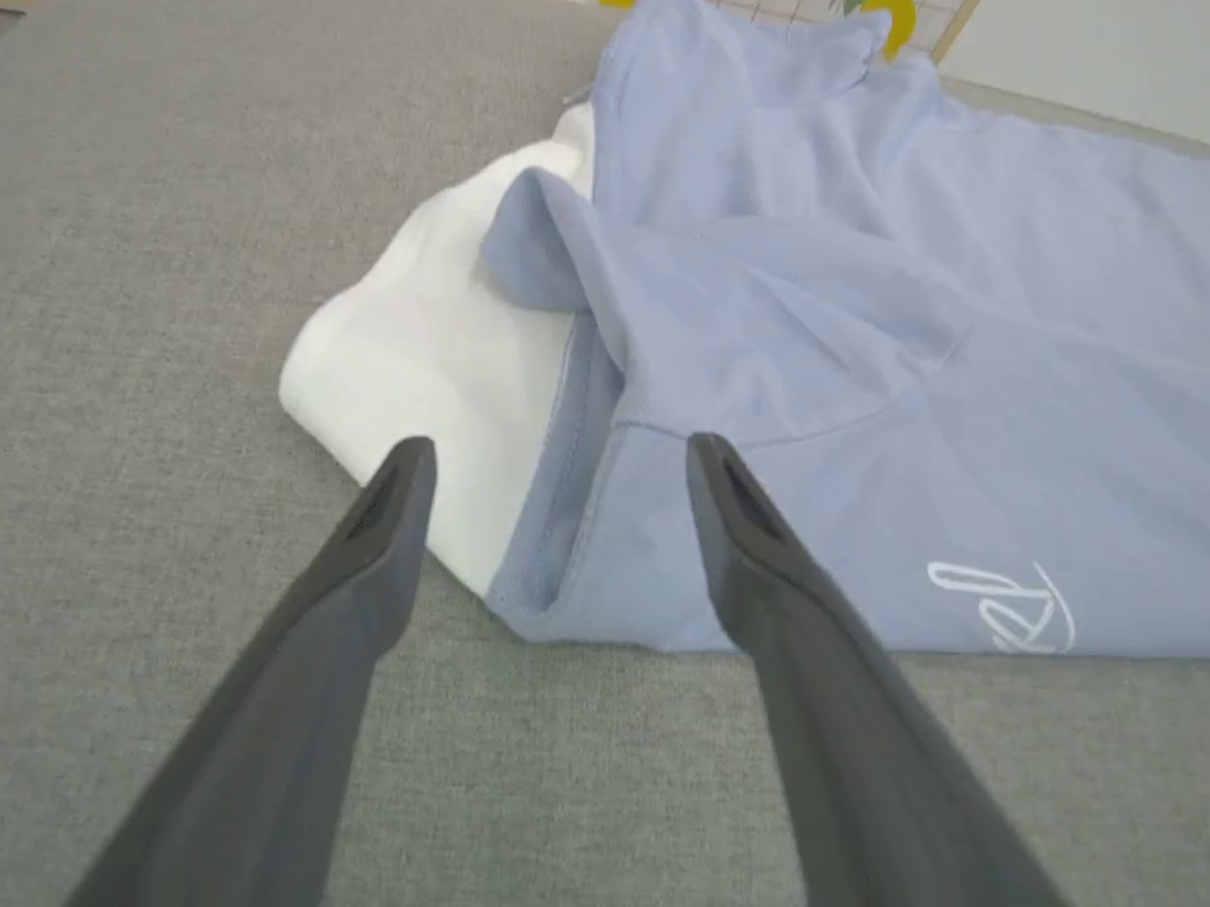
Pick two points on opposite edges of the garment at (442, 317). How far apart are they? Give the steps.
Real size ≈ 6.4 cm
Edges: (353, 285), (562, 360)
Size in the image = √((562 - 353)² + (360 - 285)²) = 222 px
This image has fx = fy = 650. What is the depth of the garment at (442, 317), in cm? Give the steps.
Distance = focal length · real size / size in the image = 650 · 6.4 / 222 = 18.7 cm
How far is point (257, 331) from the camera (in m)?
0.188
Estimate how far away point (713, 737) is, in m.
0.153
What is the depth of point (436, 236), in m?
0.198
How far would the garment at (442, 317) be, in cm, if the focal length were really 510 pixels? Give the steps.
Distance = focal length · real size / size in the image = 510 · 6.4 / 222 = 14.7 cm
